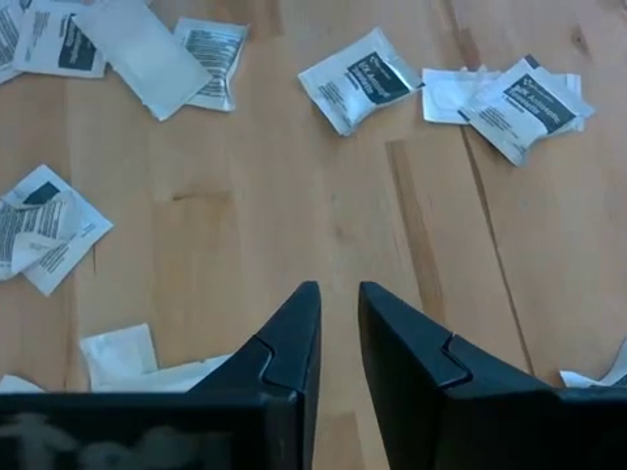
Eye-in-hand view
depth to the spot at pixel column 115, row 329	215 mm
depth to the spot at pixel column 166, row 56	250 mm
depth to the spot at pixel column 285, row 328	78 mm
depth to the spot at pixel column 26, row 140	240 mm
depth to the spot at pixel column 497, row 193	229 mm
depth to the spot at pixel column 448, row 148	236 mm
